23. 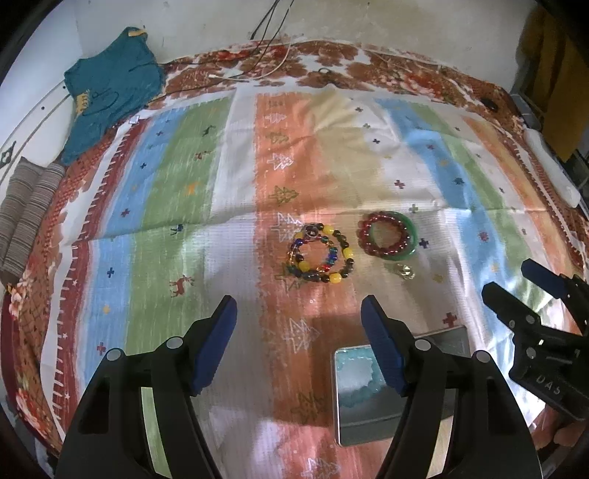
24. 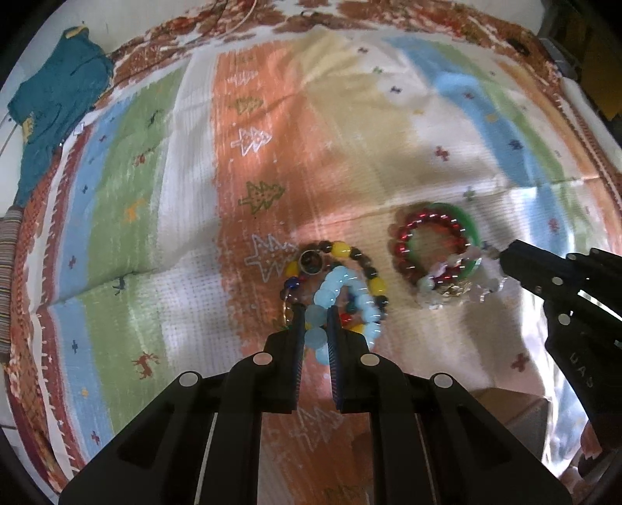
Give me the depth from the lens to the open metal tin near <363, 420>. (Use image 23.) 17.7 cm.
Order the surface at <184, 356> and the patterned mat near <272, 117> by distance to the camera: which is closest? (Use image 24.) The surface at <184, 356>.
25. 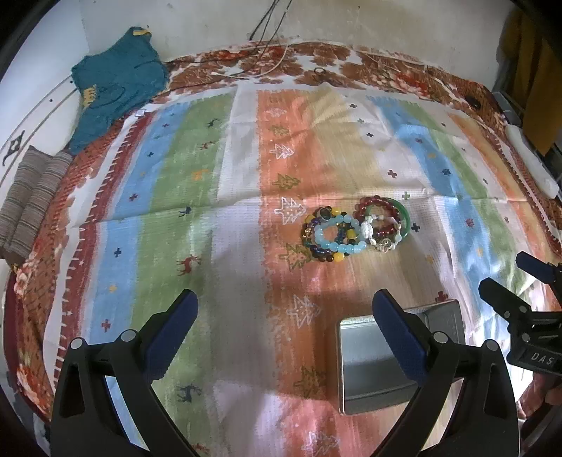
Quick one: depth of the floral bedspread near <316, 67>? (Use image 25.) 56.7 cm.
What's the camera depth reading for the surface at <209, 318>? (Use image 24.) 16.6 cm.
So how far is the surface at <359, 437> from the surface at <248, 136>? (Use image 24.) 29.3 cm.
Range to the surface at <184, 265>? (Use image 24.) 17.0 cm.
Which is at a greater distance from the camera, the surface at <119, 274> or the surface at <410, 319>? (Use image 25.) The surface at <119, 274>.
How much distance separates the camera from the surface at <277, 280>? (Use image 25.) 24.5 cm.
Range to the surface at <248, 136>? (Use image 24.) 21.8 cm.
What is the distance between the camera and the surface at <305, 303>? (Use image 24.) 17.5 cm.
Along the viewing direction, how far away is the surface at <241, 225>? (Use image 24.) 18.6 cm.
